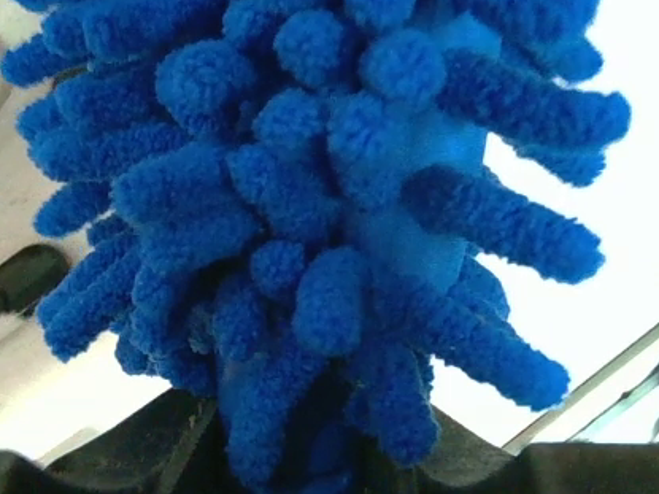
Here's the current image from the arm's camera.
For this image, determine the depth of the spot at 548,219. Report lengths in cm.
Estimated at 7.5 centimeters.

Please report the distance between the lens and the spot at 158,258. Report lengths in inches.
3.2 inches or so.

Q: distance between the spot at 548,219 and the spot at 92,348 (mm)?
About 260 millimeters, straight-line.

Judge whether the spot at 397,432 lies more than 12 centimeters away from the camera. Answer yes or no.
no

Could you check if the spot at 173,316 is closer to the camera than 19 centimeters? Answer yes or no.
yes

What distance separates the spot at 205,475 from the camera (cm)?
I'd say 8.3 centimeters.

